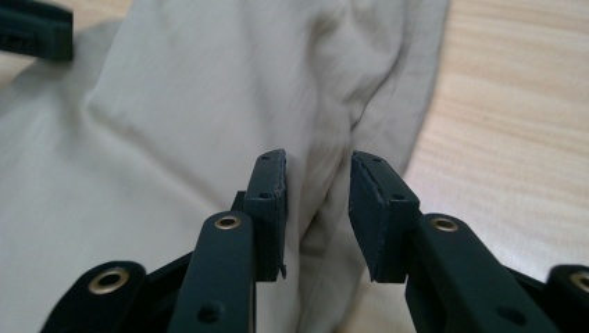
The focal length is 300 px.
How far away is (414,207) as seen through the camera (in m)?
0.074

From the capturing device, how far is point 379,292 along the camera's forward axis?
0.398ft

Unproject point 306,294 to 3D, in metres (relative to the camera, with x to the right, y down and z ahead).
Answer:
(0.004, 0.044, 0.103)

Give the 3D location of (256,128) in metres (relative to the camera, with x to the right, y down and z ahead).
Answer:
(-0.019, -0.019, 0.152)

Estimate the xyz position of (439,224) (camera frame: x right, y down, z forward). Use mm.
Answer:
(36, 14, 73)

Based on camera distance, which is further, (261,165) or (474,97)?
(474,97)

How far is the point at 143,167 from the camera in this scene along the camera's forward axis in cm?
16.7

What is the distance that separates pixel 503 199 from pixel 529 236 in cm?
1.8

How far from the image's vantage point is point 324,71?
0.561 ft

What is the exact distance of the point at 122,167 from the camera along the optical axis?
170 millimetres

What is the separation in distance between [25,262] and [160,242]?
0.240ft

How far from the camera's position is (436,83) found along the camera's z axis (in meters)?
0.169

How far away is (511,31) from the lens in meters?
0.179

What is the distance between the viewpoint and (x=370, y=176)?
89mm

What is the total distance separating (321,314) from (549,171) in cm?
12.0

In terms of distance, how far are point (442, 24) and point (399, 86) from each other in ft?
0.190

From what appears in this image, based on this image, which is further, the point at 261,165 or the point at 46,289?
the point at 46,289

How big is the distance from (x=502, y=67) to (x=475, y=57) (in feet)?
0.049

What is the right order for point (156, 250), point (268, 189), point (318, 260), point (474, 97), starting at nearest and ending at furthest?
point (268, 189) < point (318, 260) < point (156, 250) < point (474, 97)

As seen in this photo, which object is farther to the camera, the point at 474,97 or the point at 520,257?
the point at 474,97

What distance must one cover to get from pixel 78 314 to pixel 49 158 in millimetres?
174

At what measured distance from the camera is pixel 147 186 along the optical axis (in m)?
0.161

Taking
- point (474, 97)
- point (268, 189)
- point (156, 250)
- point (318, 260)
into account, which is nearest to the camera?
point (268, 189)
